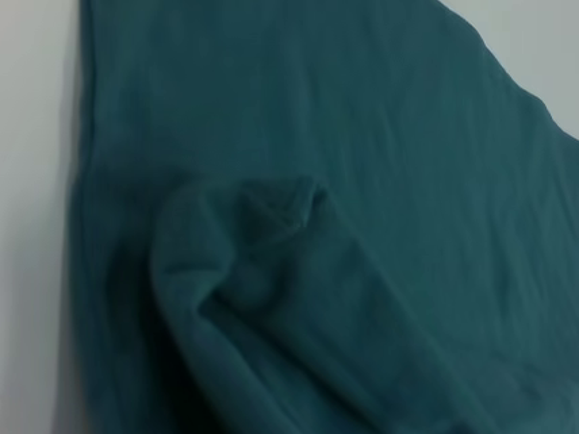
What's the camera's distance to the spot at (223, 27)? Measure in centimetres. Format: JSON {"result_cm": 34.3}
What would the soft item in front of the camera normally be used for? It looks like a piece of fabric or clothing, which would normally be used for wearing or covering something.
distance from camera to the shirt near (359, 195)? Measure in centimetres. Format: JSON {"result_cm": 37.9}
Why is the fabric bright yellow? It isn't yellow; it's dark teal.
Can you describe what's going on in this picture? A dark teal piece of cloth, possibly a garment, lies on a pale, plain surface. Part of it is bunched or folded over toward the bottom of the view, while the rest lies fairly flat. The image is somewhat blurry.
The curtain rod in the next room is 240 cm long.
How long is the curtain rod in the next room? The curtain rod in the next room is 240 cm long.
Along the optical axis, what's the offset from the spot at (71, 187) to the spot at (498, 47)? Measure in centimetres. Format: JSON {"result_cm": 39.9}
